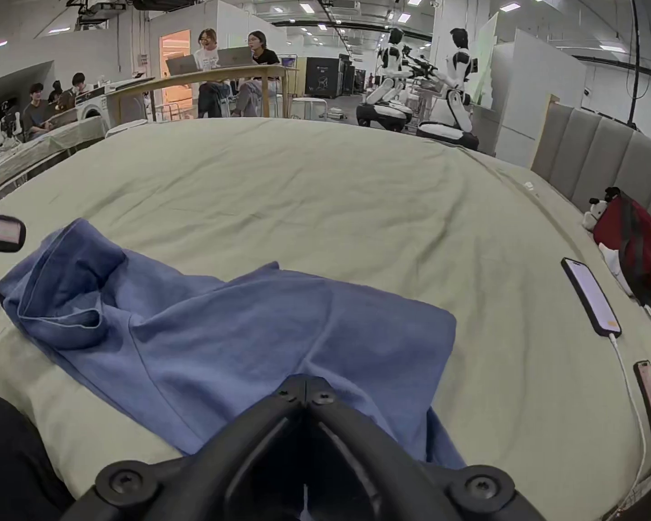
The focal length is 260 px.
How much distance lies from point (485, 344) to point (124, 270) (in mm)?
343

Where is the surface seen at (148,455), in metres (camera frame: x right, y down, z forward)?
(-0.110, 0.124, 0.104)

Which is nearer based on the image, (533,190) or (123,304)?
(123,304)

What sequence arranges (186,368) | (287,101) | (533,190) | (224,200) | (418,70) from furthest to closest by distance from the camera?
(418,70) > (287,101) > (533,190) > (224,200) > (186,368)

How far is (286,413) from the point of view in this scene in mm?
77

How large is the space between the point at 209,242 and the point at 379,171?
37.5 cm

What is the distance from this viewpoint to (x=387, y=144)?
70.8cm

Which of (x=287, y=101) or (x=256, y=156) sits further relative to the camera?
(x=287, y=101)

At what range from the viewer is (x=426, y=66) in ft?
6.487

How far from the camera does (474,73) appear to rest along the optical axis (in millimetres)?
2055

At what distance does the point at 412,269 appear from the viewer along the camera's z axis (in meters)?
0.267

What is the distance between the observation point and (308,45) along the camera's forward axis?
5.865 m

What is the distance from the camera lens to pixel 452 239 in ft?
1.064

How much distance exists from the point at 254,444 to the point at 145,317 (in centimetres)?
15.0

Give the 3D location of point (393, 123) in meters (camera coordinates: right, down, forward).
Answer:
(0.942, -1.867, 3.142)

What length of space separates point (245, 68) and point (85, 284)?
1832 millimetres

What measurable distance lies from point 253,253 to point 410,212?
0.782 ft

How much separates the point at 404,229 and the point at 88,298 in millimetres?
367

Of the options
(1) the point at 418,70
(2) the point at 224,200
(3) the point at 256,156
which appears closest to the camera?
(2) the point at 224,200

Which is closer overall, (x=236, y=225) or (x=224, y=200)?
(x=236, y=225)

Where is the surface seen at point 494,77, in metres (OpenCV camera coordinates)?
(2.178, -2.313, 2.255)

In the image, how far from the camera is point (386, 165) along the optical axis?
538mm

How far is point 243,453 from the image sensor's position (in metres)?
0.058
